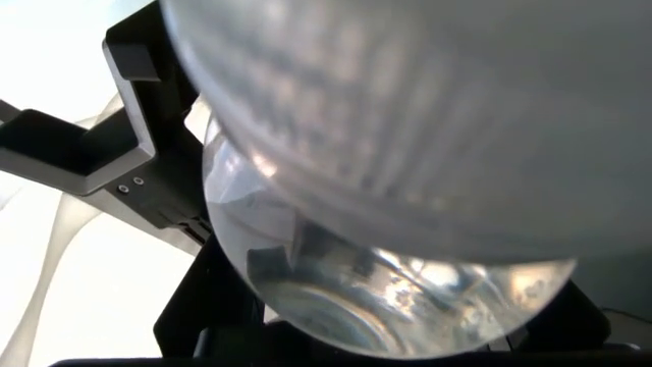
- Find the depth of pixel column 49, row 145. [mm] Roughly is fine. Leave out the unit.
= 258
- Okay, pixel column 178, row 199 versus pixel column 137, row 147: which one's closer to the camera?
= pixel column 137, row 147
- How far does pixel column 185, row 206 lie from the point of view of this shot (mm)? Roughly is fine. Leave out the unit.
= 282
- Find out if pixel column 133, row 158 is farther than 100 mm from the camera
(yes/no)
= Yes
- what is distance of pixel column 62, row 165 to the camera
[mm] Roughly is fine. Leave out the unit.
= 252
- From the camera, how far is pixel column 102, row 188 (mm)? Roughly is fine. Leave out the unit.
= 258
